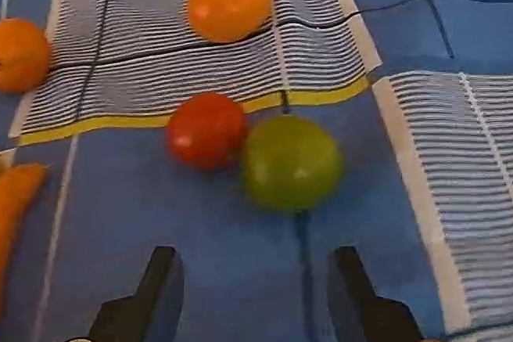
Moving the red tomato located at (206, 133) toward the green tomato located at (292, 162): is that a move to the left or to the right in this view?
right
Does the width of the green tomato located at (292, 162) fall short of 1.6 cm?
nope
